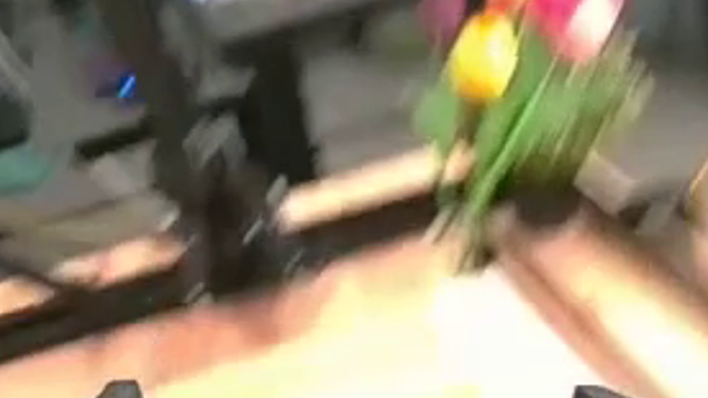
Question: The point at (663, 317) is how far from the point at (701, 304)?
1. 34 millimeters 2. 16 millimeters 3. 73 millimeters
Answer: 1. 34 millimeters

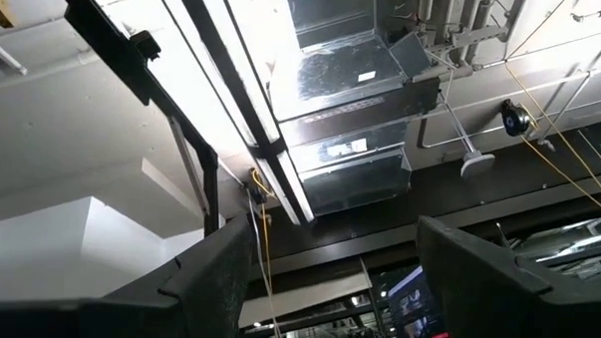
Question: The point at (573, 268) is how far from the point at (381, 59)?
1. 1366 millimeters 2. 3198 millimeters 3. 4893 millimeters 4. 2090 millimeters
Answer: 2. 3198 millimeters

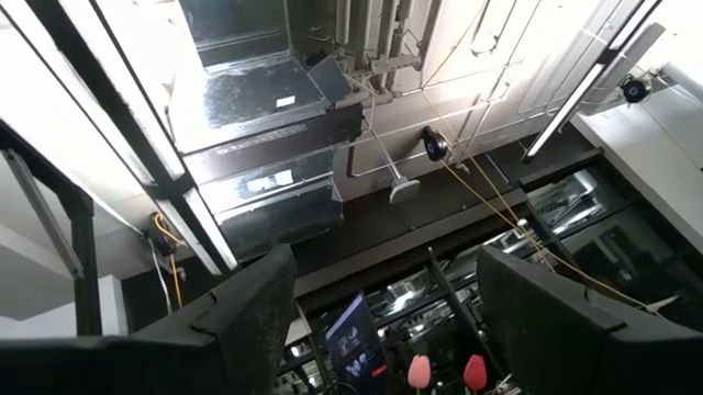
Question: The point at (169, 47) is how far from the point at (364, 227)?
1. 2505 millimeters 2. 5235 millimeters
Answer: 1. 2505 millimeters

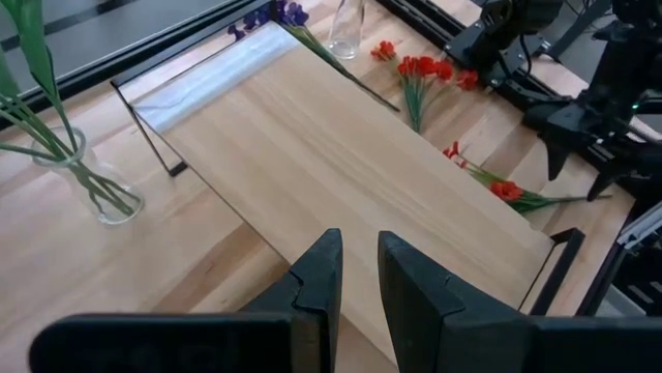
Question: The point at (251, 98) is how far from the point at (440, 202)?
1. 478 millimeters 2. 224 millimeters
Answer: 2. 224 millimeters

